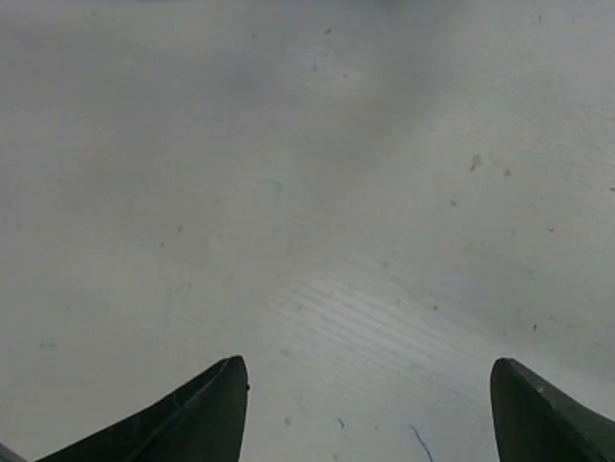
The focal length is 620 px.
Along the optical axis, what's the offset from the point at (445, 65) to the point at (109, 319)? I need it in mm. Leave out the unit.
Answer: 100
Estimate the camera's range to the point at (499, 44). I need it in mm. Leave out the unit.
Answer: 271
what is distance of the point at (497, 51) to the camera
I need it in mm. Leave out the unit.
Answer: 272
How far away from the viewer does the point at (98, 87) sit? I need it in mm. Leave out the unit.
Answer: 393
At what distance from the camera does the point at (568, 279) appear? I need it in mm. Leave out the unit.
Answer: 251
